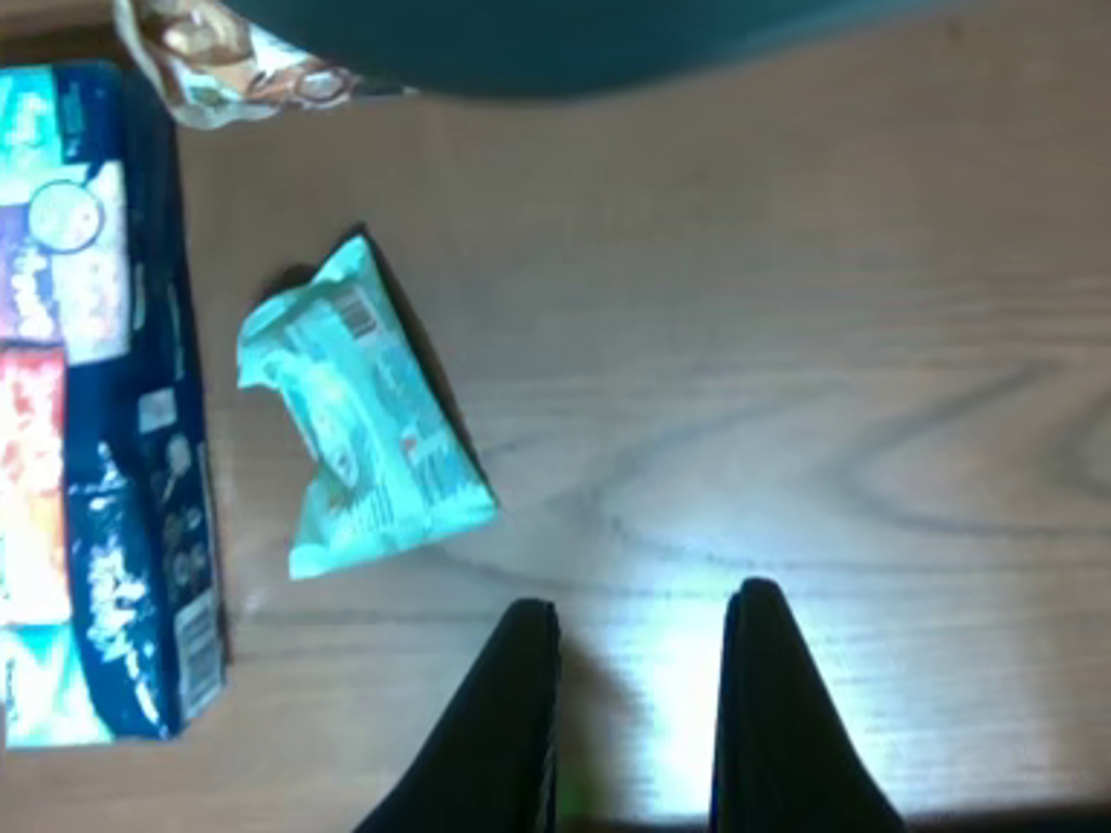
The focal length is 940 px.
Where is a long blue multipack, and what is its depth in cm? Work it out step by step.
Location: (70, 417)
Edge pixels: (42, 67), (117, 737)
Size in pixels = √((117 − 42)² + (737 − 67)²) = 674 px
Physical size ≈ 25.8 cm
Distance = focal length × physical size ÷ size in pixels = 940 × 25.8 ÷ 674 = 36.0 cm
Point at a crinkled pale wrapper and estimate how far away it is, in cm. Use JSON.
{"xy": [215, 53], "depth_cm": 36.1}
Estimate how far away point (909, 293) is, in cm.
40.0
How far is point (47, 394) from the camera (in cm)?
34.8
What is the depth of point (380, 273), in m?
0.40
